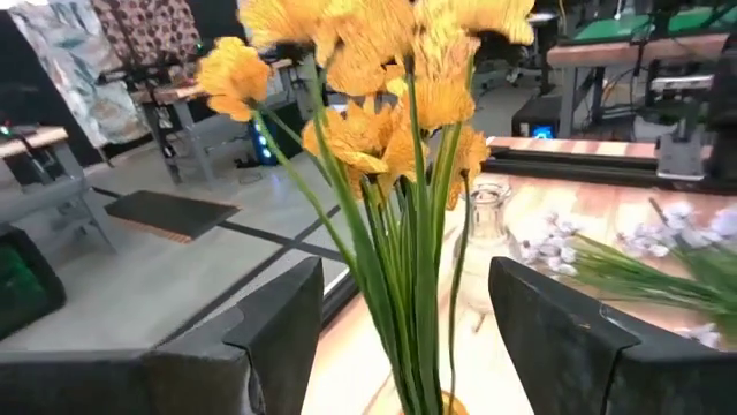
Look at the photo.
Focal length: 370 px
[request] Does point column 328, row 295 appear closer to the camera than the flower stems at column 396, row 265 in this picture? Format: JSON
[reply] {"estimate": false}
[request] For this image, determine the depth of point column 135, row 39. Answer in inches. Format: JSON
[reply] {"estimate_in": 158.3}
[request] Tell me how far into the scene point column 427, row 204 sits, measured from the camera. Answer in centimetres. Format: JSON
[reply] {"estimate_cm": 14.0}
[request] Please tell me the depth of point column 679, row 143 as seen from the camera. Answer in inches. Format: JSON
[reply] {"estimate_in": 24.3}
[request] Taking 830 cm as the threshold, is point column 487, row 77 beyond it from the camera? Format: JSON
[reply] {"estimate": false}
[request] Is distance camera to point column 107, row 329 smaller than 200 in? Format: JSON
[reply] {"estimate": true}
